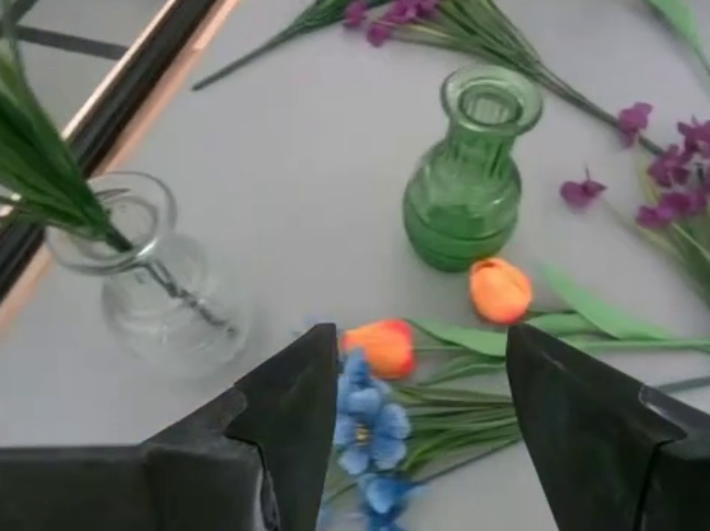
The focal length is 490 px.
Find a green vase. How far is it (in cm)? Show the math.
Location: (460, 198)
Endpoints: (440, 268), (506, 70)
Size in pixels = √((506 - 440)² + (268 - 70)²) = 209 px
True size ≈ 12.5 cm
Distance from the camera = focal length · true size / size in pixels = 490 · 12.5 / 209 = 29.3 cm
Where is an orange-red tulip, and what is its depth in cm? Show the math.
Location: (501, 289)
Endpoints: (501, 259), (501, 322)
Size in pixels = 322 - 259 = 63 px
True size ≈ 4.0 cm
Distance from the camera = focal length · true size / size in pixels = 490 · 4.0 / 63 = 31.1 cm
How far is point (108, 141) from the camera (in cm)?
38.2
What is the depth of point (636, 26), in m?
0.477
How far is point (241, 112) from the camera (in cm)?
41.1
